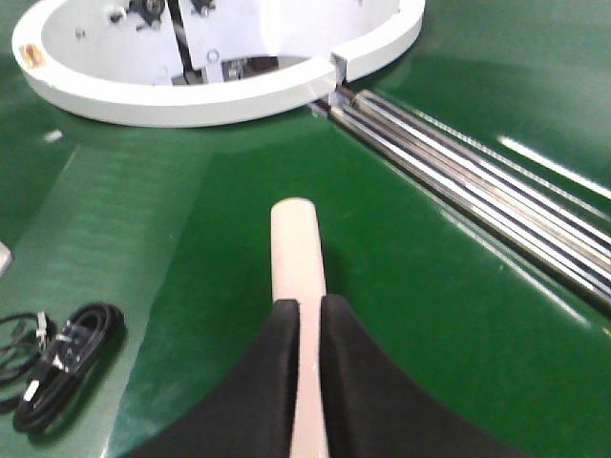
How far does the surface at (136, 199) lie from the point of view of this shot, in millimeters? 494 mm
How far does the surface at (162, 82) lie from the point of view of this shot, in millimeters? 1012 mm
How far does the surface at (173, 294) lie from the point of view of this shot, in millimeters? 409 mm
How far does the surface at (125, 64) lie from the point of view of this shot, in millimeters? 914 mm
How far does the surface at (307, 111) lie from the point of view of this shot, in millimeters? 603 mm
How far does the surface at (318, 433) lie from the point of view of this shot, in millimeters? 254 mm
